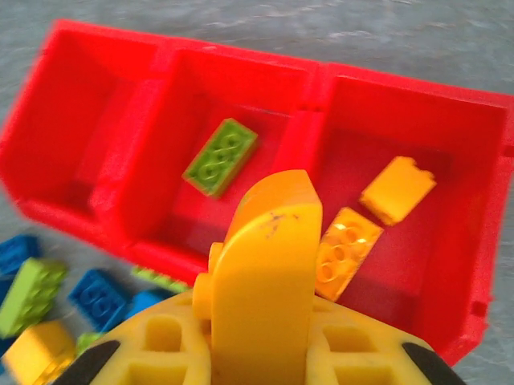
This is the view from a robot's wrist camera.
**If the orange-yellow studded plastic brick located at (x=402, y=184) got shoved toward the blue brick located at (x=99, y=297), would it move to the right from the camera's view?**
No

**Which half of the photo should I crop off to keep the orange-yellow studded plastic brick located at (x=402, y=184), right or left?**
Left

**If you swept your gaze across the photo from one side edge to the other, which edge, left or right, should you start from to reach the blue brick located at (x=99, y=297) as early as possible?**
Left

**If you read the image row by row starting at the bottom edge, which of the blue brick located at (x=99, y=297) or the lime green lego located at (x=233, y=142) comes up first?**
The blue brick

